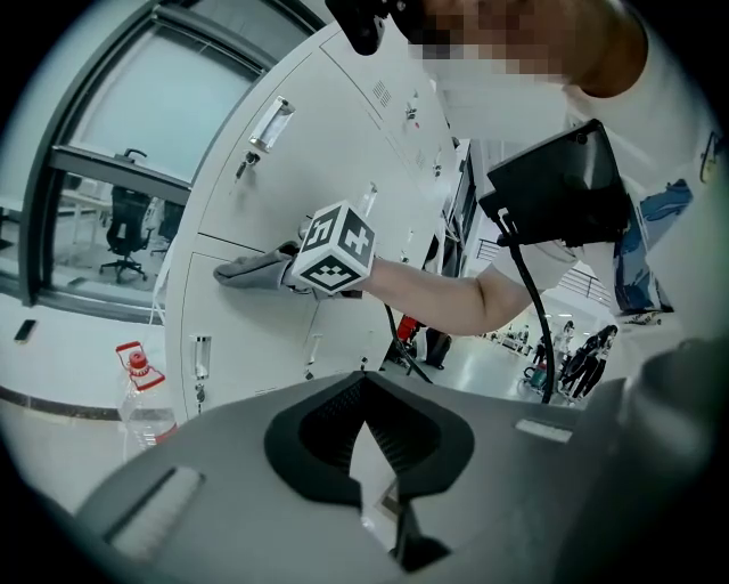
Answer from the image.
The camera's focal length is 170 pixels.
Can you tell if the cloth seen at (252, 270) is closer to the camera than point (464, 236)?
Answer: Yep.
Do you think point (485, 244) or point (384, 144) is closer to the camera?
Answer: point (384, 144)
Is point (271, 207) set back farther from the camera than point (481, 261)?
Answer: Nope.
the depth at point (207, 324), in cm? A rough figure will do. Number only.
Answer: 24
